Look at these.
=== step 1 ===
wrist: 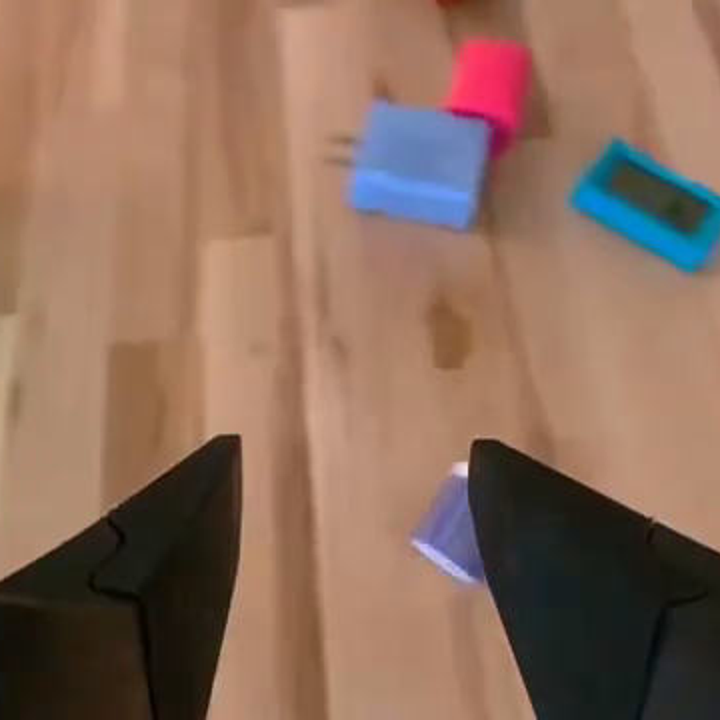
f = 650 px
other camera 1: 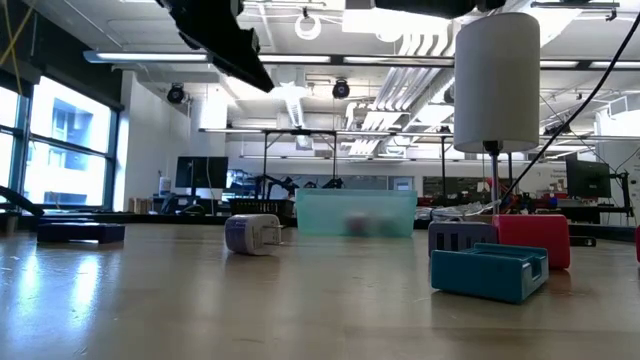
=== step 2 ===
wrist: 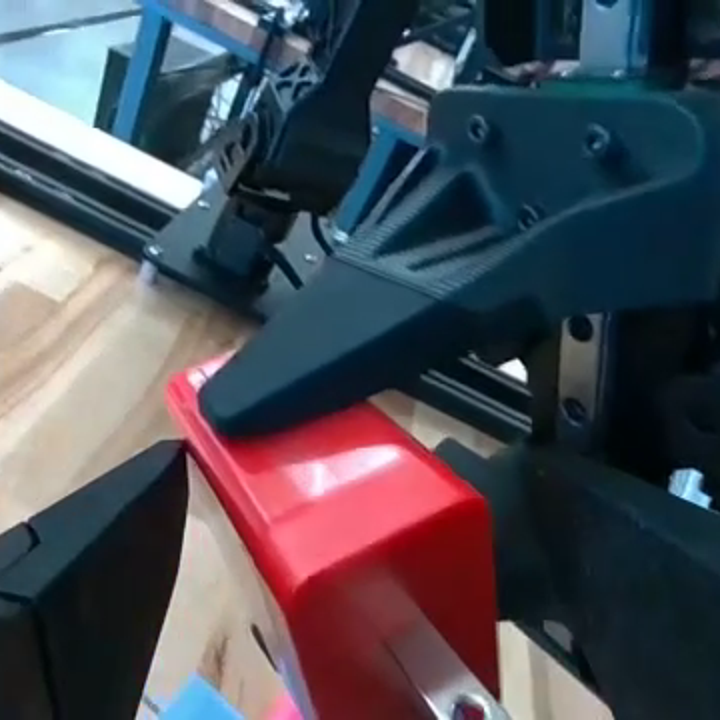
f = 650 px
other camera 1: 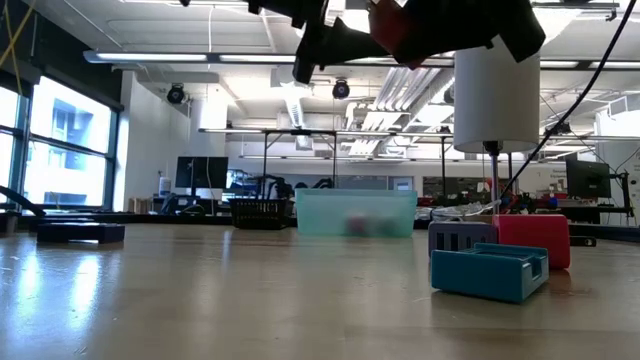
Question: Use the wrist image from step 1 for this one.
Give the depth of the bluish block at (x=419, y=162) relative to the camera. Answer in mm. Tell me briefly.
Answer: Close to 284mm.

